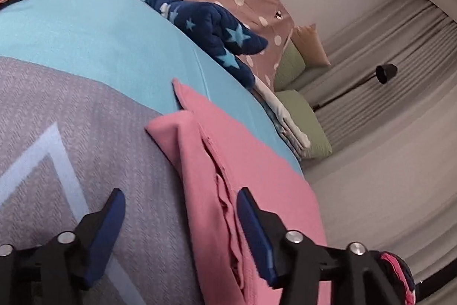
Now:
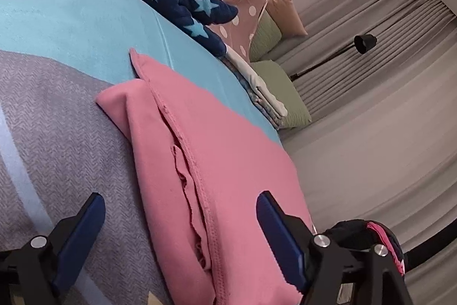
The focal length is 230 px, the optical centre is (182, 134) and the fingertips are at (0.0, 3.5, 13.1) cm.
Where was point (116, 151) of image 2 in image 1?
[164, 177]
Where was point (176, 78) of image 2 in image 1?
[213, 109]
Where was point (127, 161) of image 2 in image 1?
[174, 187]
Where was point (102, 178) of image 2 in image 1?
[152, 201]
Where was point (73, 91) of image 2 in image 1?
[125, 117]
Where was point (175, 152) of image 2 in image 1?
[217, 181]
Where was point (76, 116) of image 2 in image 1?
[127, 142]
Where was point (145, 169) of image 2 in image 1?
[193, 195]
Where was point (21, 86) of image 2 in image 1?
[76, 108]
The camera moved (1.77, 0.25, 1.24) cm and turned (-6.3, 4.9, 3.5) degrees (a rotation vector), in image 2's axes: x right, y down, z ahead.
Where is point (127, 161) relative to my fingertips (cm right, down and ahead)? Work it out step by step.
Match in image 1: (174, 187)
Lens distortion: small
Corrected for the turn = (174, 187) rotated by (6.3, -4.9, -3.5) degrees = (157, 162)
Shift in x = 157 - 127 = 30 px
Pixels from centre = 157 - 182 = -25 px
Depth = (focal length · move right - pixels from centre · move ahead) / shift = (230 · 1.77 - (-25) · 1.24) / 30 = (407.1 - (-31)) / 30 = 438.1 / 30 = 14.6 cm
Right of the camera = (x - centre x) · depth / focal length = (127 - 182) · 14.6 / 230 = -3.5 cm
Down from the camera = (y - centre y) · depth / focal length = (161 - 134) · 14.6 / 230 = 1.7 cm
From the fingertips = (right, down, depth) - fingertips = (-3.5, 1.7, 14.6) - (0.0, 3.5, 13.1) = (-3.5, -1.8, 1.5) cm
Is that point where the fingertips would close? no
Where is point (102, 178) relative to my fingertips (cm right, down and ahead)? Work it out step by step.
Match in image 1: (152, 201)
Lens distortion: too large to triangulate
Depth by eye ≈ 12.3 cm
Right of the camera ≈ -4.5 cm
Down from the camera ≈ 2.5 cm
From the fingertips = (right, down, depth) - fingertips = (-4.5, 2.5, 12.3) - (0.0, 3.5, 13.1) = (-4.5, -1.0, -0.8) cm
Is that point where the fingertips would close? maybe
